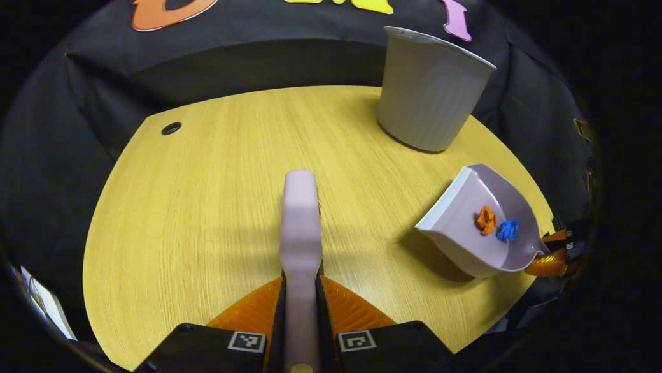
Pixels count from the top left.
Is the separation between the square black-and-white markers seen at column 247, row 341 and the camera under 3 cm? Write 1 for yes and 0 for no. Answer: 0
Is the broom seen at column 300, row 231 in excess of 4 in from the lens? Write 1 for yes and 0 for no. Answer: 1
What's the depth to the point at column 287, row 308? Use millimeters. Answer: 101
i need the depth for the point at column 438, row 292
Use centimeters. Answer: 15.8
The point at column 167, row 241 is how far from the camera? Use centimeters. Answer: 15.5
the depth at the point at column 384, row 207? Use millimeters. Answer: 218
